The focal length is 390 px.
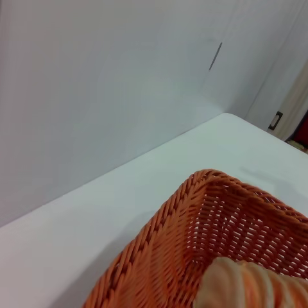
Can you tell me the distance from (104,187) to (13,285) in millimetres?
163

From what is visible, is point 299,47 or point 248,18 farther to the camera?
point 299,47

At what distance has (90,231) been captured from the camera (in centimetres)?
38.6

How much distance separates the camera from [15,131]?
29.9 cm

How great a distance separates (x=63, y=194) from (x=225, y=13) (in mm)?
311

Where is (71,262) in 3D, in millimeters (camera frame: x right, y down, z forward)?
(-74, 96, 348)

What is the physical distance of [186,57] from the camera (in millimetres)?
488

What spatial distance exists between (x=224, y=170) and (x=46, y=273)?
0.327m

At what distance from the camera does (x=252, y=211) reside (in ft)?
1.226

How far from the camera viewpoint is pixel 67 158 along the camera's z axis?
0.381 meters

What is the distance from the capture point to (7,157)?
1.007 ft

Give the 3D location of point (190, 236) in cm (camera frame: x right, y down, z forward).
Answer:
(3.5, 8.0, 37.9)

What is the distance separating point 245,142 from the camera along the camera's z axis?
2.266 ft

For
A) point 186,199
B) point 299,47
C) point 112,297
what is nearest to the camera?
point 112,297

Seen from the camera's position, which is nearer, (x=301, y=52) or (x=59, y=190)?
(x=59, y=190)

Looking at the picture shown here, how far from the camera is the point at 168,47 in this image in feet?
1.419

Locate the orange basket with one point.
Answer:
(167, 224)

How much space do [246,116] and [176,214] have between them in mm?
673

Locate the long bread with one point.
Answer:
(258, 286)
